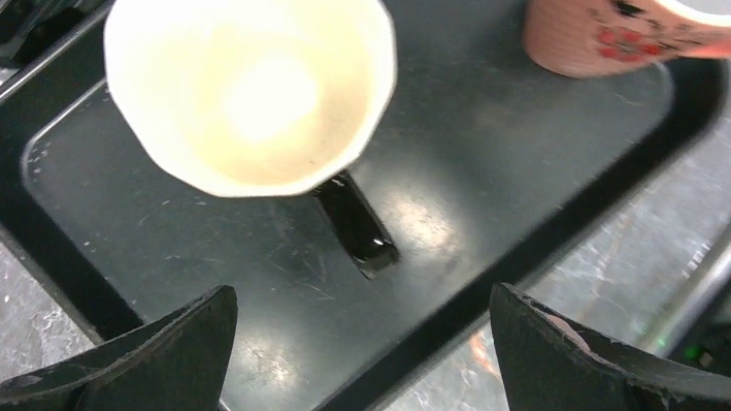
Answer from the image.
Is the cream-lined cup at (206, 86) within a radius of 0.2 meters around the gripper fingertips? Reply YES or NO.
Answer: YES
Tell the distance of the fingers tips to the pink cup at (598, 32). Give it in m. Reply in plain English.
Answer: From the fingertips, the distance to the pink cup at (598, 32) comes to 0.139 meters.
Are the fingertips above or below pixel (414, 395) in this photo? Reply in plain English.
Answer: In the photo, the fingertips are above pixel (414, 395).
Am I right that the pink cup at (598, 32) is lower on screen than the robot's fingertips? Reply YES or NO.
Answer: NO.
